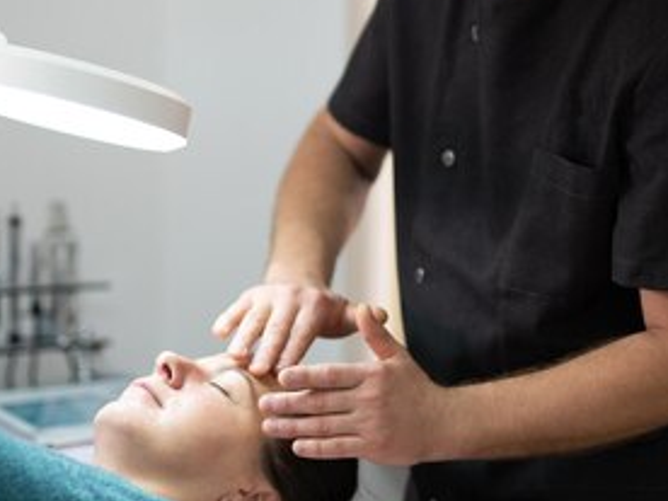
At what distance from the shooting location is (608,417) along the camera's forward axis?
4.09ft

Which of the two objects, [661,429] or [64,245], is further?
[64,245]

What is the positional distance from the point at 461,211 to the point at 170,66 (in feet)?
4.99

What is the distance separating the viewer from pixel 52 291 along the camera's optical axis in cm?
257

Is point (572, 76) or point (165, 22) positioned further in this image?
point (165, 22)

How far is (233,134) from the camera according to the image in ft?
9.07

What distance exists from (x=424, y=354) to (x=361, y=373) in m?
0.33

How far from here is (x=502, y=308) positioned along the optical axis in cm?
139

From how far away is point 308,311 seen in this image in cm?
139

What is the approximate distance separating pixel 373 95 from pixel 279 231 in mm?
193

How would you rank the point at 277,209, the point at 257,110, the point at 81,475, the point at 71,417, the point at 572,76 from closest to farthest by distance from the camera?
the point at 81,475, the point at 572,76, the point at 277,209, the point at 71,417, the point at 257,110

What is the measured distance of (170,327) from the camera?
288 cm

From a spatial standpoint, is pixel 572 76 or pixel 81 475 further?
pixel 572 76

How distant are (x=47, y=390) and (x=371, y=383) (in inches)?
54.3

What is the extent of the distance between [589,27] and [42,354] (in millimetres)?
1629

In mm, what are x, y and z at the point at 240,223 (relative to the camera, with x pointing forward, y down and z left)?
(2765, -53, 185)

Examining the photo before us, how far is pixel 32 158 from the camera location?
264cm

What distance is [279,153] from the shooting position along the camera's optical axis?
106 inches

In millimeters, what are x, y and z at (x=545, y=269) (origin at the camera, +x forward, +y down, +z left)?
(1353, 18, -205)

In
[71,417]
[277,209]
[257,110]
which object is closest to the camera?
[277,209]

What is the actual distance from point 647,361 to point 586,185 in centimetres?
18

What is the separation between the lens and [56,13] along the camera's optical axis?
2.65m

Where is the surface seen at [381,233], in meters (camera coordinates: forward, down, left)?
(2.38, -0.03, -0.08)
